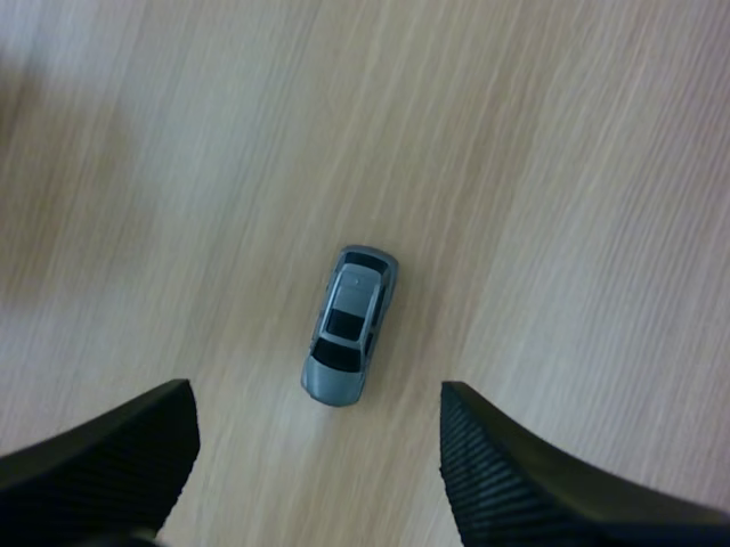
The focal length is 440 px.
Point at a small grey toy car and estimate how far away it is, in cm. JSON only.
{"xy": [361, 285], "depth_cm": 17.7}
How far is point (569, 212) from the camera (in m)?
0.191
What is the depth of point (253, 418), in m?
0.202
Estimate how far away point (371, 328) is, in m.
0.178
